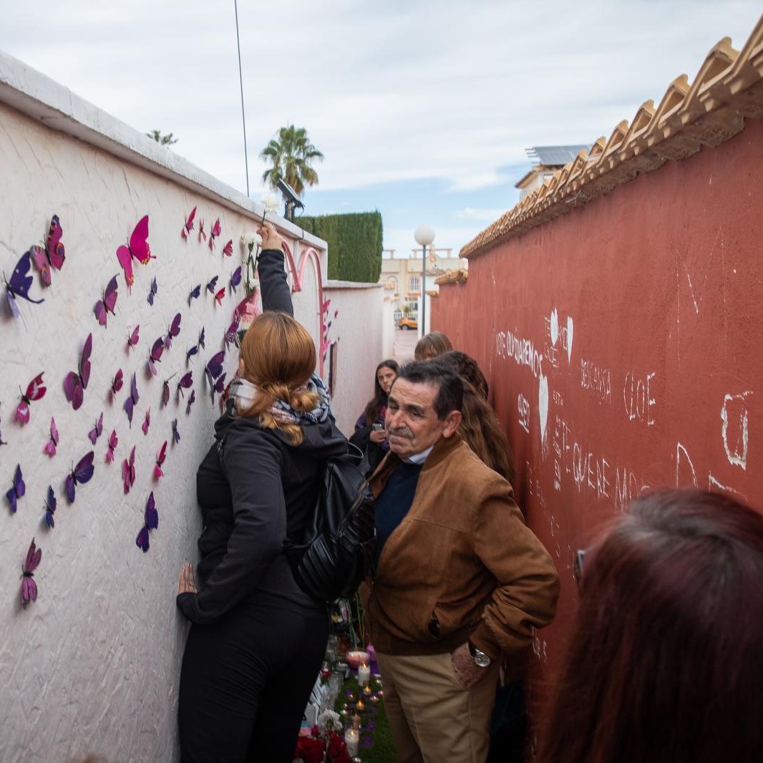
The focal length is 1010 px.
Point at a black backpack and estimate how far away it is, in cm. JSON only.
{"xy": [335, 532], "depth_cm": 233.8}
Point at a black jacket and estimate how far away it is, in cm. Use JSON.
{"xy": [257, 494], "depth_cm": 222.2}
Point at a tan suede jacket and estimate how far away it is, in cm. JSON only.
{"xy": [459, 564], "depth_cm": 242.5}
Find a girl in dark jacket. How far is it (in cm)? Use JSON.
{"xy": [247, 545], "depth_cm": 219.7}
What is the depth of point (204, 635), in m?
2.38
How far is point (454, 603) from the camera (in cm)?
244.8
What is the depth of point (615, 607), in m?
1.29
